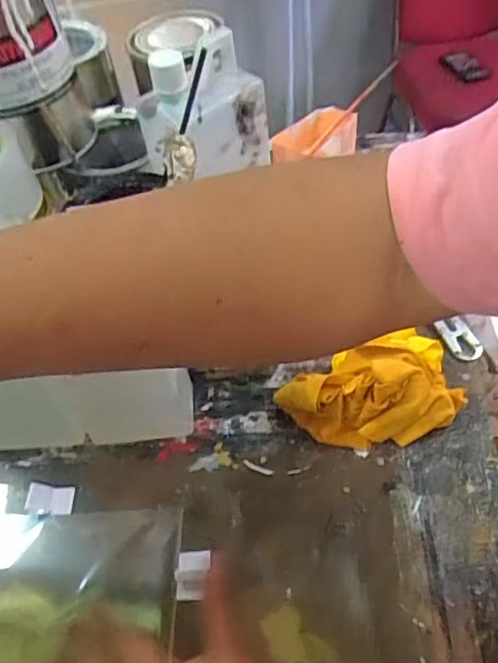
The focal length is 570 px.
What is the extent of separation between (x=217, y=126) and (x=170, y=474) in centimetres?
29.2

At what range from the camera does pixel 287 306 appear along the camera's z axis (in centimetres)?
25.4

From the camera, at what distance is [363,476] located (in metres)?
0.49

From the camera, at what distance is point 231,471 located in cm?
50.4

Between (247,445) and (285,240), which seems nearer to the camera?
(285,240)

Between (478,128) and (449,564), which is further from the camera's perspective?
(449,564)

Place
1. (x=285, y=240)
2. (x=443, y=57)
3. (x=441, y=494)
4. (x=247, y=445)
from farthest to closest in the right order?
(x=443, y=57)
(x=247, y=445)
(x=441, y=494)
(x=285, y=240)

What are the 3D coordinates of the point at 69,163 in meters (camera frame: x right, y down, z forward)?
(-0.152, -0.136, 0.554)

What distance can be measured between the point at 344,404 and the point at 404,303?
227mm

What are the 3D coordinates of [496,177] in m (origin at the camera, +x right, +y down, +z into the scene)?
(0.105, -0.062, 0.252)

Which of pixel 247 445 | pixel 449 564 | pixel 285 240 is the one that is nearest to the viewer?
pixel 285 240

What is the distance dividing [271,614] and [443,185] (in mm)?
437

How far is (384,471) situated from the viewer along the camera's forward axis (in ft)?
1.60

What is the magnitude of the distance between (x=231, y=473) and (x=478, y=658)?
252 millimetres

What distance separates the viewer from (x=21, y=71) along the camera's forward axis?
1.615 ft

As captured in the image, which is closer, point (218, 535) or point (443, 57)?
point (218, 535)

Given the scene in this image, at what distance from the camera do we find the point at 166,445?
52.5 cm

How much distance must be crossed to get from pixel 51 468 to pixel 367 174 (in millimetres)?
391

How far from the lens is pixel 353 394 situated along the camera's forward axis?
0.49 meters

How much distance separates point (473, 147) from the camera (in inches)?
10.32

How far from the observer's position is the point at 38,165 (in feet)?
1.78

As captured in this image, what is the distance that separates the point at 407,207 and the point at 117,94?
57.0 cm

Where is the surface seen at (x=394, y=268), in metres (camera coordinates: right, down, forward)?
(0.068, -0.027, 0.270)
